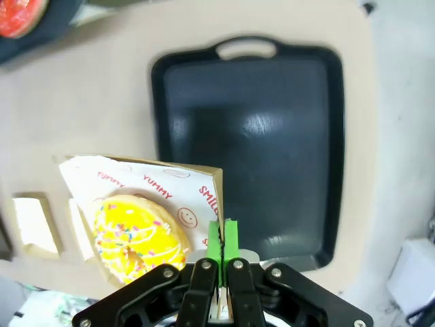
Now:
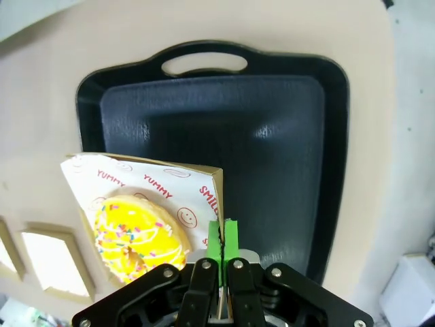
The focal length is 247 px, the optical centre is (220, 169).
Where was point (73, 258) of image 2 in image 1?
hidden
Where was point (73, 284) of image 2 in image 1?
hidden
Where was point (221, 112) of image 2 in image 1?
[259, 84]
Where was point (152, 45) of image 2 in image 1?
[208, 38]
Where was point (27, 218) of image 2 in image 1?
hidden
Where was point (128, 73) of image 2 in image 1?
[193, 55]
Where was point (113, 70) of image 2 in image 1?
[182, 53]
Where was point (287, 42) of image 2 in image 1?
[301, 37]
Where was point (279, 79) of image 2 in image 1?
[297, 61]
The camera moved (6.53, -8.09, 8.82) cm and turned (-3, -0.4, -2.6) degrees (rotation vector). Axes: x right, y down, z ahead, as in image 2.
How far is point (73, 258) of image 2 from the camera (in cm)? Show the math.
Match in image 1: hidden, so can't triangulate
Depth ≈ 31.7 cm
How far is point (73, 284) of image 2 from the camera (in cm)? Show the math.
Match in image 1: hidden, so can't triangulate
Depth ≈ 34.7 cm
